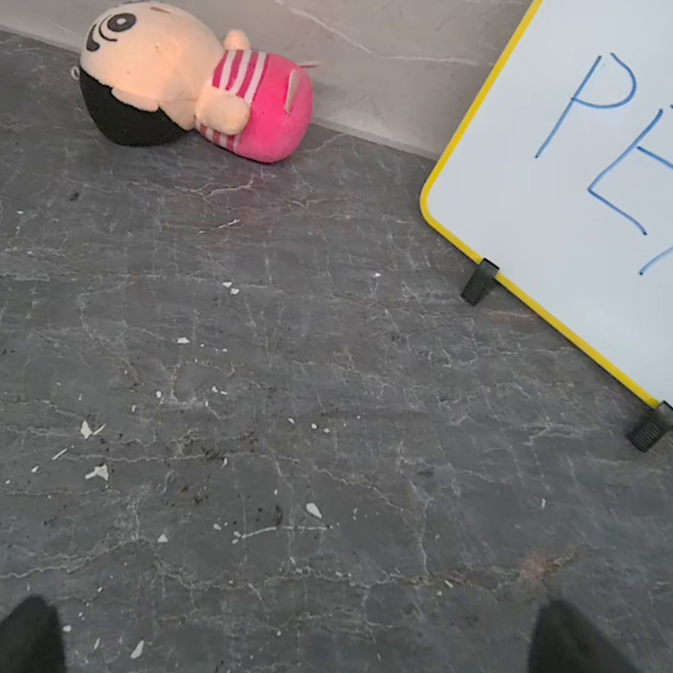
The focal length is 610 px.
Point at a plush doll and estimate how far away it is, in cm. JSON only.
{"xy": [165, 80], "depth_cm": 43.4}
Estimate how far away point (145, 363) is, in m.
0.357
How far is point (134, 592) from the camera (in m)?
0.278
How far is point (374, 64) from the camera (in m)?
0.551
